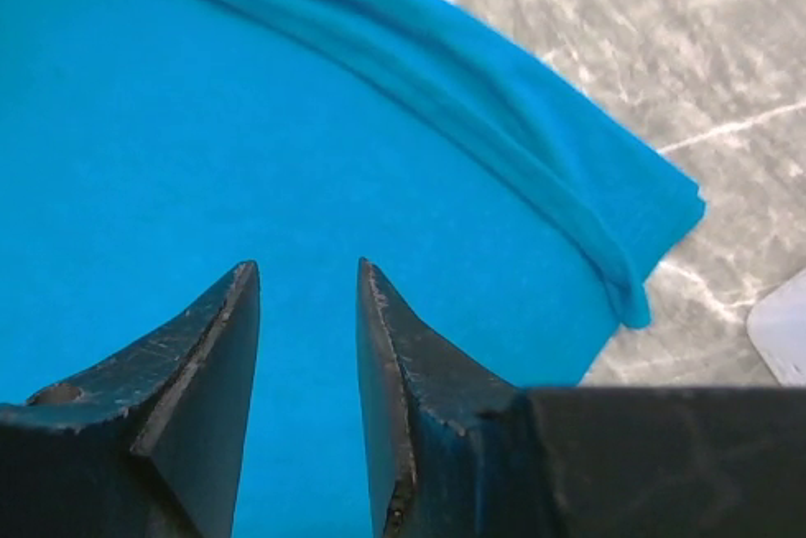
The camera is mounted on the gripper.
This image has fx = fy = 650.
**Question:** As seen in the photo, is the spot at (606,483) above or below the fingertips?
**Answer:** below

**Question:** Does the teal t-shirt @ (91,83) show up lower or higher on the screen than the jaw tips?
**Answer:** higher

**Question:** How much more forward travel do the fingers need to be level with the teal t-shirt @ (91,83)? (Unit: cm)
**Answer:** 19.8

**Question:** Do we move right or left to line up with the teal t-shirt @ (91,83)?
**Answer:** left

